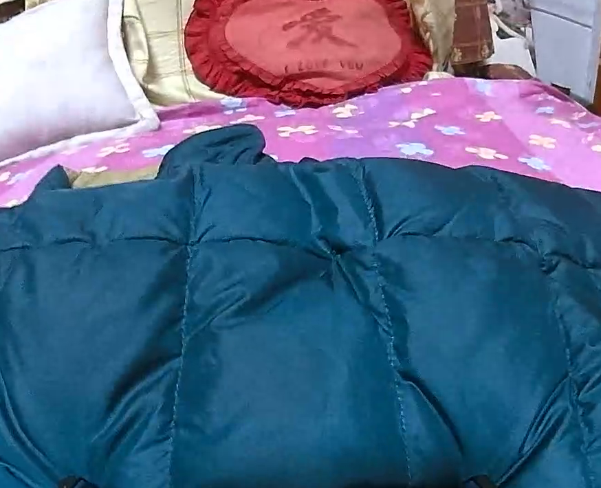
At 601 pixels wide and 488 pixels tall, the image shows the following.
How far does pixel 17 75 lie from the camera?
0.54m

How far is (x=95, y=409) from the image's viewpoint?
115 millimetres

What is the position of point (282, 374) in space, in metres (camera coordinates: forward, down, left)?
(0.123, 0.039, 0.005)

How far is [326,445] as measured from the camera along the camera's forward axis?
107 mm

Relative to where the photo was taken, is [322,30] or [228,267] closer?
[228,267]

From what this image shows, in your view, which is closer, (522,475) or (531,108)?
(522,475)

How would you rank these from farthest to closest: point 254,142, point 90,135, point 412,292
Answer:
1. point 90,135
2. point 254,142
3. point 412,292

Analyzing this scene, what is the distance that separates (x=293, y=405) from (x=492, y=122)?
0.54 meters

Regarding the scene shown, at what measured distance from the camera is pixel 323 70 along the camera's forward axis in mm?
717

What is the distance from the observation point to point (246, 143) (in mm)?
292

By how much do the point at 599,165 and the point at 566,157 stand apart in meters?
0.04

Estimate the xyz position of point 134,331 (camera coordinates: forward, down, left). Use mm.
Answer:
(133, 28, 56)

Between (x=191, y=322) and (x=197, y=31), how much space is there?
789mm

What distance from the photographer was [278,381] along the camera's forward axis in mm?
121

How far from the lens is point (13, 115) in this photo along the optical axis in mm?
528

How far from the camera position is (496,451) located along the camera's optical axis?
4.17 inches

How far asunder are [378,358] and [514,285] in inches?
2.51

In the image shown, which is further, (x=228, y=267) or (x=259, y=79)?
(x=259, y=79)

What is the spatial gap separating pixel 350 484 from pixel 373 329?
5.2 cm

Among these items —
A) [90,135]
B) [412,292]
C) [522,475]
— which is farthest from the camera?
[90,135]

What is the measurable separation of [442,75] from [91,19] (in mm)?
633

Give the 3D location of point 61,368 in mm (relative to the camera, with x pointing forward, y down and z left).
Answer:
(124, 39, 82)

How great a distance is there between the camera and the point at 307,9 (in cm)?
74.6
